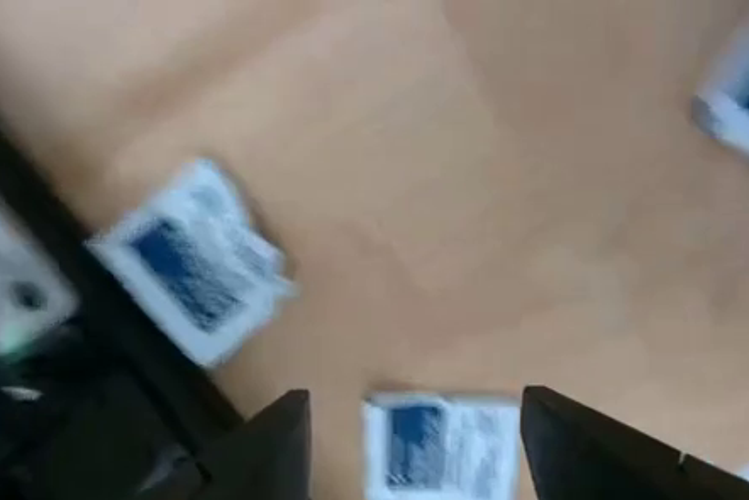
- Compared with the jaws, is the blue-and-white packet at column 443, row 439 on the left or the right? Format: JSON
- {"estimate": "right"}
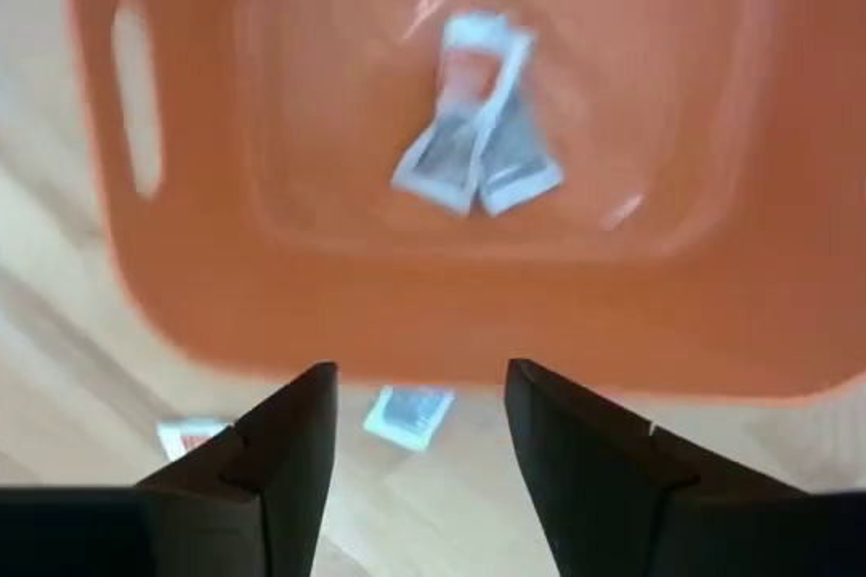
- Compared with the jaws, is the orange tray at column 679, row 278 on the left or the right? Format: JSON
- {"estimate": "right"}
